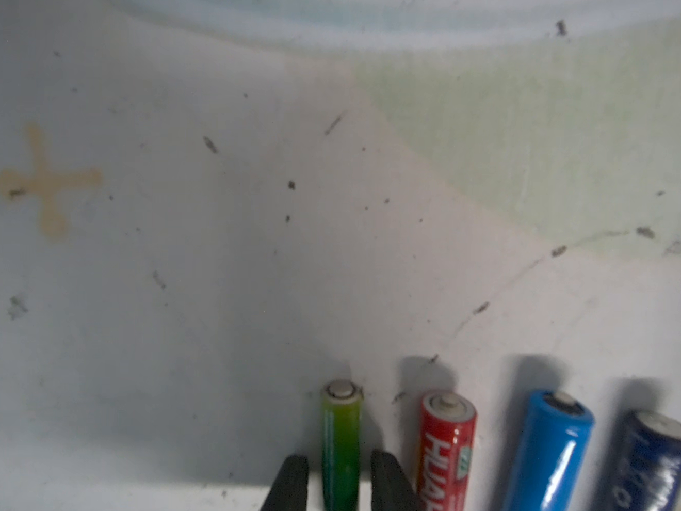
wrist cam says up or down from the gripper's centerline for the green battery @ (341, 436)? up
